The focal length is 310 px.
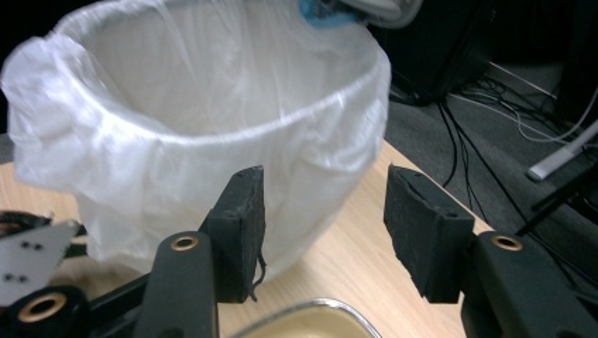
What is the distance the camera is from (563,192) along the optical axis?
3.033ft

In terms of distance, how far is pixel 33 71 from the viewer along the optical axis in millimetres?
184

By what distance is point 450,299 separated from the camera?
7.6 centimetres

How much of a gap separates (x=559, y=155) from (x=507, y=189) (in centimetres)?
42.7

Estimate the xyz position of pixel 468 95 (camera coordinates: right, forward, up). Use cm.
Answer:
(105.6, 189.0, 45.7)

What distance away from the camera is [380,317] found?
0.337m

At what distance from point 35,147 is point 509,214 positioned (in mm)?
1540

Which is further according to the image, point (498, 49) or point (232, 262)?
point (498, 49)

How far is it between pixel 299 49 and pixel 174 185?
0.596ft

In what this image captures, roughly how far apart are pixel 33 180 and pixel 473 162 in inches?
64.80

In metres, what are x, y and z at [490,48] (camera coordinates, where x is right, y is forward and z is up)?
(1.079, 1.714, 0.678)

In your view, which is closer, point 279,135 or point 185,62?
point 279,135

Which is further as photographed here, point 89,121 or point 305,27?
point 305,27

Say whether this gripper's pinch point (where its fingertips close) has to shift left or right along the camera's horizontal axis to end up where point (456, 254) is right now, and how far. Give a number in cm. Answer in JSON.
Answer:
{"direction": "right", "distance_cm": 2.8}

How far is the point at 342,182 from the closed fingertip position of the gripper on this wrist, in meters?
0.102

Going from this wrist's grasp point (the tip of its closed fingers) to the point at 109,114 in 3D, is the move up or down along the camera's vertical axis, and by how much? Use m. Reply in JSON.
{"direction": "up", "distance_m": 0.033}

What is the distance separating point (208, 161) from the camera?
15.0 cm

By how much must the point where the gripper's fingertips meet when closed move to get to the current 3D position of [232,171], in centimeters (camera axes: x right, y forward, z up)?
(-4.3, 4.4, 0.5)

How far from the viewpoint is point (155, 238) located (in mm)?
210

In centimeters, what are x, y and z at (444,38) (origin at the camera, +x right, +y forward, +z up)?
(70.3, 146.3, 62.5)

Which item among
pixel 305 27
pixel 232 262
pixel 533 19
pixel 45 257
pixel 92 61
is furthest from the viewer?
pixel 533 19

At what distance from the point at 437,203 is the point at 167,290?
6.4cm

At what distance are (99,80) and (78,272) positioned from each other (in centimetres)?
24.4

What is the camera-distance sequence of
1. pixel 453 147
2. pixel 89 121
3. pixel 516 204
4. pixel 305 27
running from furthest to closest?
pixel 453 147, pixel 516 204, pixel 305 27, pixel 89 121

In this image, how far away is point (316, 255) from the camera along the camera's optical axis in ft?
1.232

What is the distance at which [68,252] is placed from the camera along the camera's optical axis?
0.863 ft

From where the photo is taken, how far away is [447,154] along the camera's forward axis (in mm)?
1496
